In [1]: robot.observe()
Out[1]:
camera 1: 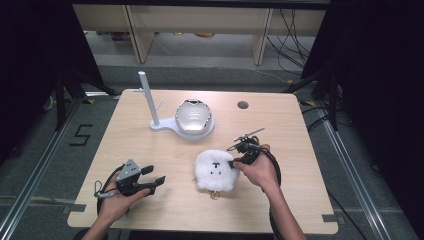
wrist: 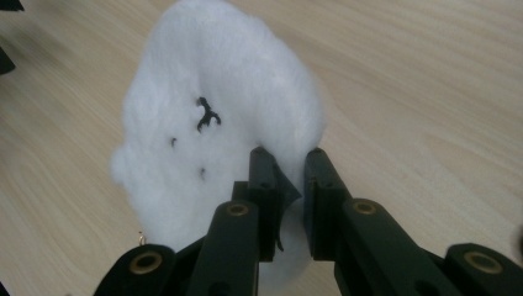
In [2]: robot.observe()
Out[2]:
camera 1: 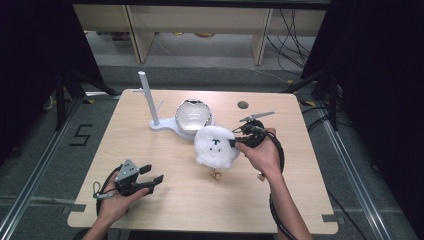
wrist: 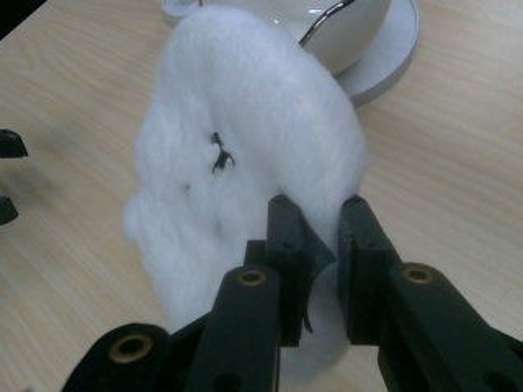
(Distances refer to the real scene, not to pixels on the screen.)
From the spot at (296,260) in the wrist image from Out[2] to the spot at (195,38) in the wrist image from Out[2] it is 8.6 cm.
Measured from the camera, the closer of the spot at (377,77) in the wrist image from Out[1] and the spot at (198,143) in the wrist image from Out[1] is the spot at (198,143) in the wrist image from Out[1].
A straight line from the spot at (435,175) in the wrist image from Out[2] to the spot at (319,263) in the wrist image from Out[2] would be 17.8 cm long.
